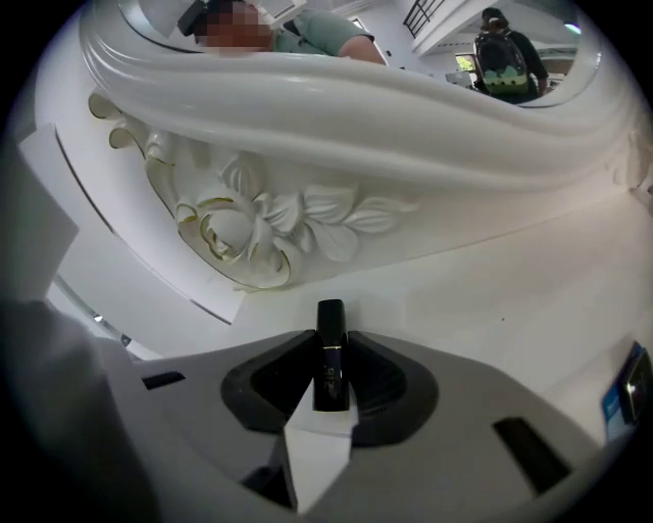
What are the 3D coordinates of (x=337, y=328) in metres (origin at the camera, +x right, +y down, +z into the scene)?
(0.006, 0.050, 0.105)

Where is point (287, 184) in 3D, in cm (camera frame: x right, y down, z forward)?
(-2.7, -4.7, 9.0)

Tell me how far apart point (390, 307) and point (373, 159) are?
0.327 ft

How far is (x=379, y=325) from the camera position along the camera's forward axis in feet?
0.350

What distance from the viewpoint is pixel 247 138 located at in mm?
60

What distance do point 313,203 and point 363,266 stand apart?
7.0 centimetres

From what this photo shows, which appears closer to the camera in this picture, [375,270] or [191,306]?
[375,270]

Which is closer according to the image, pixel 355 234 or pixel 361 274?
pixel 355 234

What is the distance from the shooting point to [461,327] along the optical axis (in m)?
0.076

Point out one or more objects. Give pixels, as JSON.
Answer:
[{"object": "bench", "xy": [509, 296]}]

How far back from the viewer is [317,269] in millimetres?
144

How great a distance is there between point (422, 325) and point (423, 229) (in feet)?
0.220

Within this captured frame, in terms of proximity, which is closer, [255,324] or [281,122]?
[281,122]

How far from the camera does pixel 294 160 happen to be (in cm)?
7.5

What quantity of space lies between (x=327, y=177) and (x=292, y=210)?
0.115 feet

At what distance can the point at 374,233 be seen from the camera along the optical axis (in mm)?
108

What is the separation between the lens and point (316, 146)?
0.061 meters

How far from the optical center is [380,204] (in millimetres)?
91
